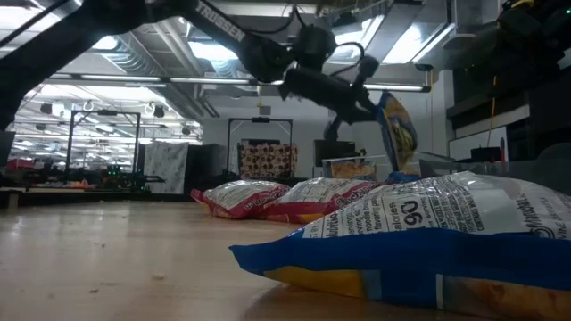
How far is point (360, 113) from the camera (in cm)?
55.8
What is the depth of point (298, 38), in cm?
56.6
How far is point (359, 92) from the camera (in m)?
0.553
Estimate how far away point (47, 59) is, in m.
0.404
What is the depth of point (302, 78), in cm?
53.0
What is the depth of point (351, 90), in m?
0.547
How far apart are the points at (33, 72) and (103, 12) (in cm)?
12.7
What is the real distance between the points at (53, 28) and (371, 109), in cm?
51.9
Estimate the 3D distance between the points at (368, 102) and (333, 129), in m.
0.083
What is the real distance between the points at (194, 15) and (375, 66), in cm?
31.7
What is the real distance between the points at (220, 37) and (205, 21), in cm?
3.4
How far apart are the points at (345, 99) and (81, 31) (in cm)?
43.1
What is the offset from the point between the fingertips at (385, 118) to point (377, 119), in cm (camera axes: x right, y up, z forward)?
-1.9, -0.3, -1.0
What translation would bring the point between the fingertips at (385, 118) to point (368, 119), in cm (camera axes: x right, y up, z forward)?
-4.1, -0.4, -1.7
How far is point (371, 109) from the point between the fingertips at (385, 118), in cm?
4.8
